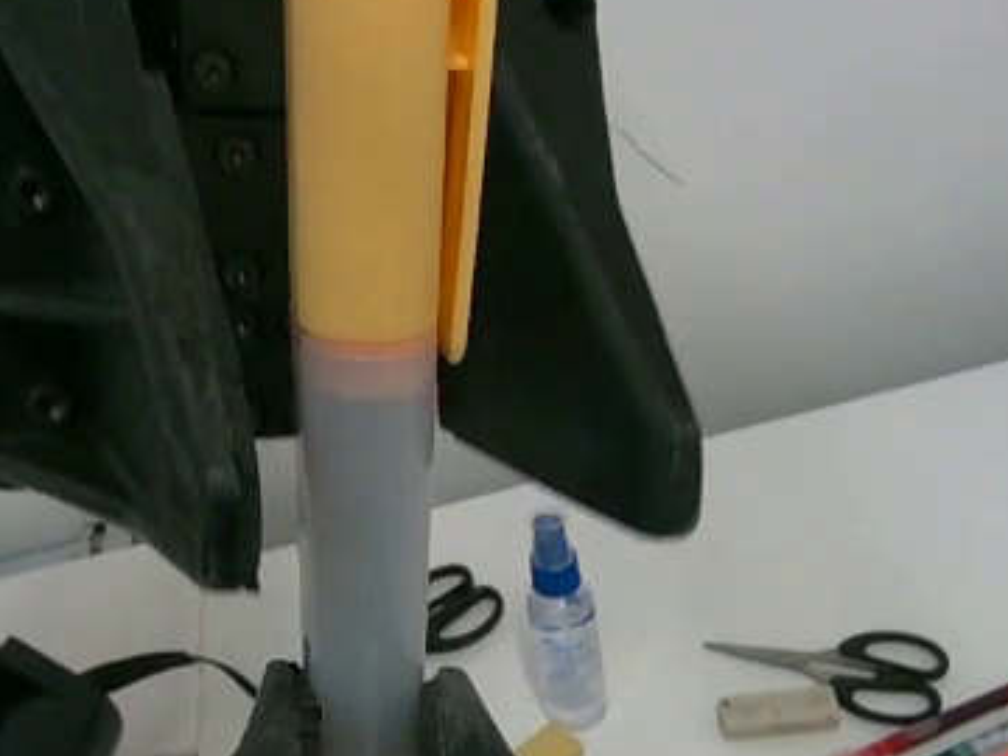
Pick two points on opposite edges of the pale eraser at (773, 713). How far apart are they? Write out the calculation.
Physical span ≈ 5.8 cm
Endpoints: (718, 720), (841, 706)
Span in the image = sqrt((841 - 718)^2 + (720 - 706)^2) = 124 px
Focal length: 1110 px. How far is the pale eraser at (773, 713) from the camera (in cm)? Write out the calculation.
Depth = focal length * physical span / span in the image = 1110 * 5.8 / 124 = 51.9 cm
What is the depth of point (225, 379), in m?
0.114
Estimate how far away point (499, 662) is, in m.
0.606
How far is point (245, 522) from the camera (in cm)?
11.3
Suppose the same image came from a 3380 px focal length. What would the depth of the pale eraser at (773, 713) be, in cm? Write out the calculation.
Depth = focal length * physical span / span in the image = 3380 * 5.8 / 124 = 158.1 cm
